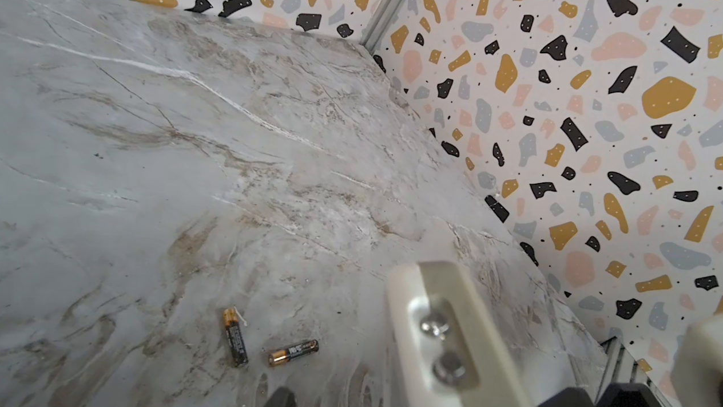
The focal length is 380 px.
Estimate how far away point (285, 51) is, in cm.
61.4
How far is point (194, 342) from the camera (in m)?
0.29
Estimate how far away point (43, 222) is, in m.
0.28
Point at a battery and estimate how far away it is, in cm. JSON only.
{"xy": [304, 347], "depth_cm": 32.8}
